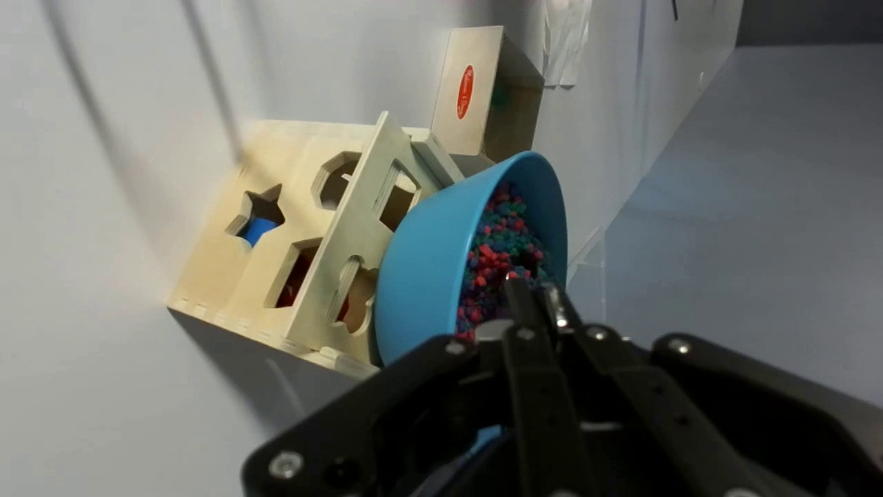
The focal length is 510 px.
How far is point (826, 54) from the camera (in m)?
2.856
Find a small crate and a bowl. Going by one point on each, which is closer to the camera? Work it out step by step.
Small crate: pixel (332, 180), depth ~ 30.9 cm
Bowl: pixel (428, 250), depth ~ 23.5 cm
Depths: 23.5 < 30.9
Closer: bowl
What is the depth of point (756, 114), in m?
2.018
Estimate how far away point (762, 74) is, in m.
2.581
